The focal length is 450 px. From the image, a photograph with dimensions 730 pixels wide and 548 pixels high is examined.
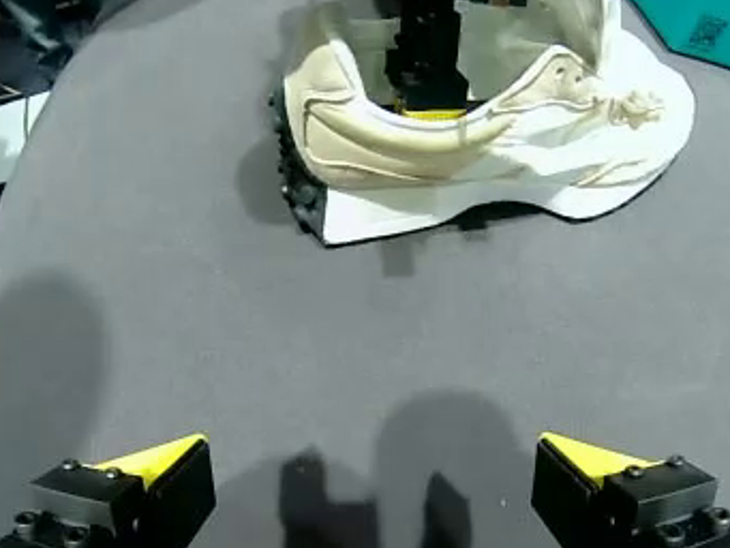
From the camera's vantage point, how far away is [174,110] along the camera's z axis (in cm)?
30.8

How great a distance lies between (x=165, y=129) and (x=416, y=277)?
0.693ft

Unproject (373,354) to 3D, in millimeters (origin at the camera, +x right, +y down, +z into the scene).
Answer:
(4, 41, 228)

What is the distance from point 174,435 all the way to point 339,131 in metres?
0.171

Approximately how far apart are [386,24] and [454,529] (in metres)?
0.255

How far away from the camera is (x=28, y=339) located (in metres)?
0.229

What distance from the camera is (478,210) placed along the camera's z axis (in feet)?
0.872

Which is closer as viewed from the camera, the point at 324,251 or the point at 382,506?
the point at 382,506

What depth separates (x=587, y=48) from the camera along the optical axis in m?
0.189

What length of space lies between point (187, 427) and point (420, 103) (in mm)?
194

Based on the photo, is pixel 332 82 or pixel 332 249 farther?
pixel 332 249

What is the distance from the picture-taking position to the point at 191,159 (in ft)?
0.936

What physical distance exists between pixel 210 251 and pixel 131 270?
0.173 feet

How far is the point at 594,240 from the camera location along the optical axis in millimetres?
257

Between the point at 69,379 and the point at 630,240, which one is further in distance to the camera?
the point at 630,240

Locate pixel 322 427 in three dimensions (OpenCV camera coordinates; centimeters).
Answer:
(-2.1, 7.5, 21.3)

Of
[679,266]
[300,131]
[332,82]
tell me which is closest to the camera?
[332,82]

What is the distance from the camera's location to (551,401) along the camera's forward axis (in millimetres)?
216

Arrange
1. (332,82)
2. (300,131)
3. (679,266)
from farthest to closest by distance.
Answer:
(679,266), (300,131), (332,82)

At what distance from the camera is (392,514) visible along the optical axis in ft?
0.635

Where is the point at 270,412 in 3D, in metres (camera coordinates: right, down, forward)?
(-0.047, 0.068, 0.215)

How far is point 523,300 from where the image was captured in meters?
0.240

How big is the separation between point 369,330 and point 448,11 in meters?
0.159
